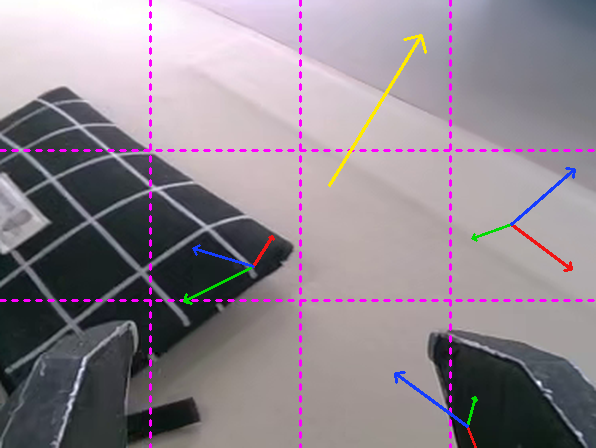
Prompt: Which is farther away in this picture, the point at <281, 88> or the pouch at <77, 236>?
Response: It's the point at <281, 88>.

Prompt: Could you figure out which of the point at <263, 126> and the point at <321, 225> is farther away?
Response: The point at <263, 126> sits farther back.

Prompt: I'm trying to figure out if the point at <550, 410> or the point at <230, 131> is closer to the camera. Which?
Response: I'd say the point at <550, 410>.

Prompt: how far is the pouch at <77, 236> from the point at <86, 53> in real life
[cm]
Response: That's roughly 21.8 centimetres.

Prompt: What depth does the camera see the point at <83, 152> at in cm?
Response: The depth is 30.3 centimetres.

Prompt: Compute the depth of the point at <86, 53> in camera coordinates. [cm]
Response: Estimated at 43.0 centimetres.

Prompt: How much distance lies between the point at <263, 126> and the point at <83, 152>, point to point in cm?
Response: Around 9.7 centimetres, point to point.

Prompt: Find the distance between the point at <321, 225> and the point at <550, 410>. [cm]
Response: Best guess: 21.2 centimetres.

